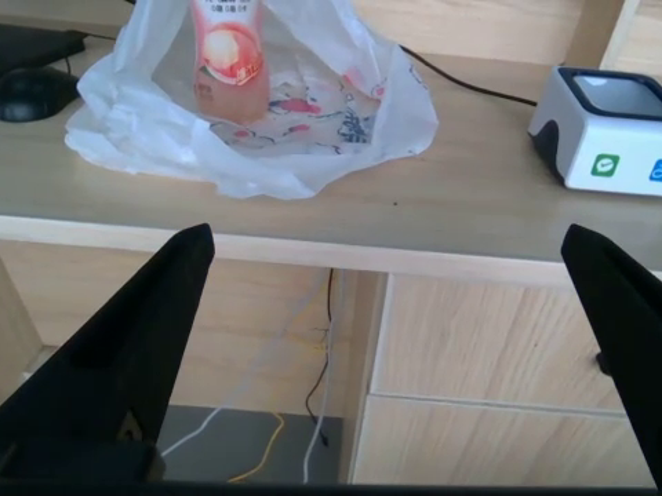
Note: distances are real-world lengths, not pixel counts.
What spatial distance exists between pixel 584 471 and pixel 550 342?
197 millimetres

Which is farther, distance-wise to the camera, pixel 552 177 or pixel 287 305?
pixel 287 305

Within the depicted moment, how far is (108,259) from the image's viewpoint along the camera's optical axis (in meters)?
0.978

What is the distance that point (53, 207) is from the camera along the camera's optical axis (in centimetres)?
30.8

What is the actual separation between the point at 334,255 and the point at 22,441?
0.228 m

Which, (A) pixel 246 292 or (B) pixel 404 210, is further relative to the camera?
(A) pixel 246 292

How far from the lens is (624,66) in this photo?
26.47 inches

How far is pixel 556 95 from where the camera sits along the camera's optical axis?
0.382 metres

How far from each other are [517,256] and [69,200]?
297 mm

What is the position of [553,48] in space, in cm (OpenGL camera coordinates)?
(33.4, 29.8, -66.6)

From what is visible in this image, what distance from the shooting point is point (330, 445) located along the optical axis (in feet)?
3.735

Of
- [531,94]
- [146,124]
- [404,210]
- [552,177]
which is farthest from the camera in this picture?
[531,94]

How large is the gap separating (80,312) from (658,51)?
1234mm

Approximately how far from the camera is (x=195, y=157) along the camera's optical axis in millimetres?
293

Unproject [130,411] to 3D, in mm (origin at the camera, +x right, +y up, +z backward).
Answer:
(-36, -29, -83)

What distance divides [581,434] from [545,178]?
22.9cm

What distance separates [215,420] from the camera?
1.206m

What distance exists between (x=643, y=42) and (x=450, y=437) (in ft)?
2.113

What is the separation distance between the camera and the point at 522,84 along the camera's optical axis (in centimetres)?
59.1

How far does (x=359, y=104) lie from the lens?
1.531 ft

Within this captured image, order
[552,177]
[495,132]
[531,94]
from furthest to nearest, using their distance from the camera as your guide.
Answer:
1. [531,94]
2. [495,132]
3. [552,177]

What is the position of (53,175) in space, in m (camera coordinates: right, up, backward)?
(-0.200, 0.052, -0.341)

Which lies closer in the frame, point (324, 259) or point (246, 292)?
point (324, 259)
